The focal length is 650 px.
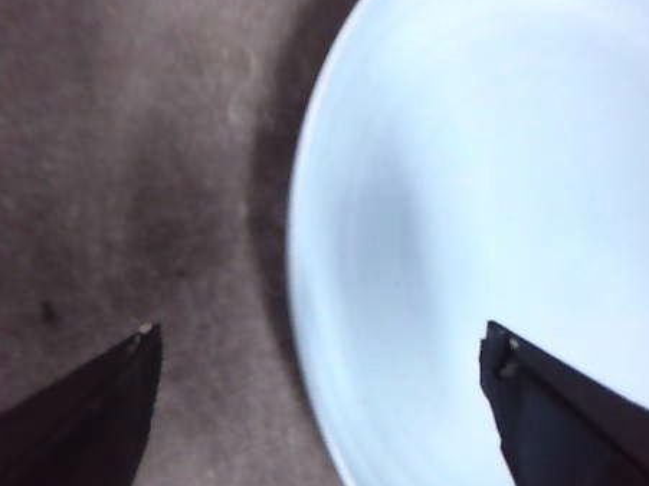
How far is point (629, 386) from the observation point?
200mm

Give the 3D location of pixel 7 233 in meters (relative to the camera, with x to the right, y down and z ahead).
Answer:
(-0.069, -0.002, 0.143)

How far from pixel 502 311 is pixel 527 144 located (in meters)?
0.050

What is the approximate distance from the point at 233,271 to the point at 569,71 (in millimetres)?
122

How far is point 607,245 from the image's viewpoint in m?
0.203

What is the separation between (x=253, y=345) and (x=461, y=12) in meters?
0.109

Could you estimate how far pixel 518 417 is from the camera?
0.116 m

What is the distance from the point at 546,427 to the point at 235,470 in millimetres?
79

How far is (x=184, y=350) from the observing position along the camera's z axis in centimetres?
15.5

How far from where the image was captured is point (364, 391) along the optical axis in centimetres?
16.4

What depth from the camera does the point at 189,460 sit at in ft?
0.501

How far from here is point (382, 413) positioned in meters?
0.166

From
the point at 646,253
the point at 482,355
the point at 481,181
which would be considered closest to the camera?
the point at 482,355

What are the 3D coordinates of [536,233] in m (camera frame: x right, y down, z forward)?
(0.062, -0.003, 0.193)

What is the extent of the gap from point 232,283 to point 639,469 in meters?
0.101

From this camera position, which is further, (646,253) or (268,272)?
(646,253)

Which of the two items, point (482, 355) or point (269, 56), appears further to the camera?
point (269, 56)

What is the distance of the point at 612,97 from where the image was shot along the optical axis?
0.207 meters

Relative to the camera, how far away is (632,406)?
0.319 ft

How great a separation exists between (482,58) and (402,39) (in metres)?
0.028

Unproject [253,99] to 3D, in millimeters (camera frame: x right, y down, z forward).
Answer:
(-18, -37, 168)

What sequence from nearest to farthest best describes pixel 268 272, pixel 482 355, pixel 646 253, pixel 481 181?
pixel 482 355, pixel 268 272, pixel 481 181, pixel 646 253

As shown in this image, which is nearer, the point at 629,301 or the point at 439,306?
the point at 439,306
